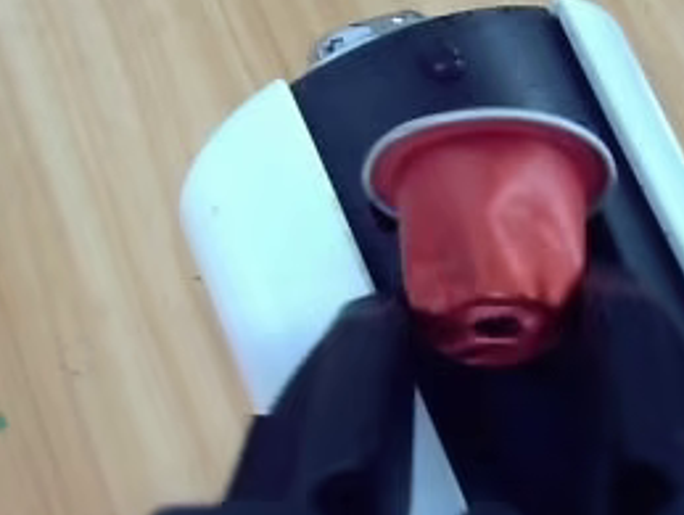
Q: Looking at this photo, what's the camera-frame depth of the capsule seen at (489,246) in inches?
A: 4.1 in
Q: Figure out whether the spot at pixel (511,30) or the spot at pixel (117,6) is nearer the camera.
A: the spot at pixel (511,30)
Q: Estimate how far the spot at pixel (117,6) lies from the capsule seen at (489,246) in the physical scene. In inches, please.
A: 13.1 in
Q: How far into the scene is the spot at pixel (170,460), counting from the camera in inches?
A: 12.9 in
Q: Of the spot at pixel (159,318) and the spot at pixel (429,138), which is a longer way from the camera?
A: the spot at pixel (159,318)
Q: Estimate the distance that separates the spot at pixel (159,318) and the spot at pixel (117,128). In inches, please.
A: 3.5 in
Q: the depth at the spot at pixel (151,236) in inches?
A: 14.1 in
